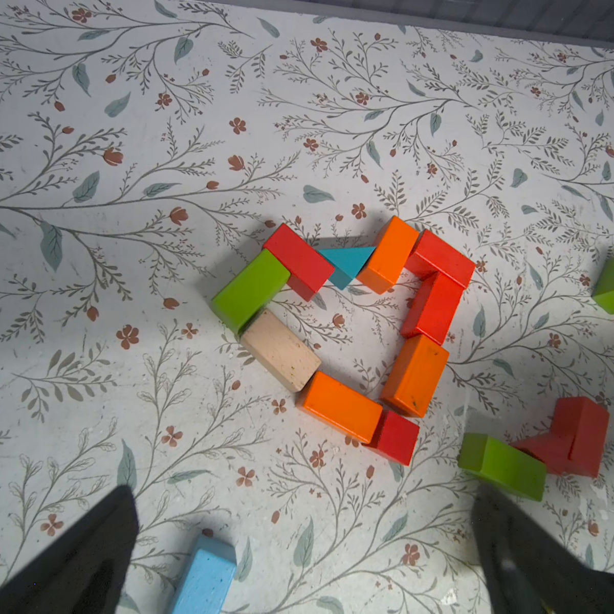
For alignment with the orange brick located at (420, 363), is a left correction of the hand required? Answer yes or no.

no

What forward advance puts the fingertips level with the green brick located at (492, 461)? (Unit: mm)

It's 134 mm.

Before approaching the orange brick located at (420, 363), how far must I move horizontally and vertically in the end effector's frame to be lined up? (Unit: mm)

Go 99 mm to the right and 82 mm down.

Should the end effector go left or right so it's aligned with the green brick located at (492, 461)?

The answer is right.

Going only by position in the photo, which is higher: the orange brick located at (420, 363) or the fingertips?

The orange brick located at (420, 363) is higher in the photo.

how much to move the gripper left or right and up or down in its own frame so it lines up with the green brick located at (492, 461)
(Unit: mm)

The alignment correction needed for the green brick located at (492, 461) in the gripper's own frame is 154 mm to the right and 144 mm down.

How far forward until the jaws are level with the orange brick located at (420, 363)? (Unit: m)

0.174 m in the pointing direction.

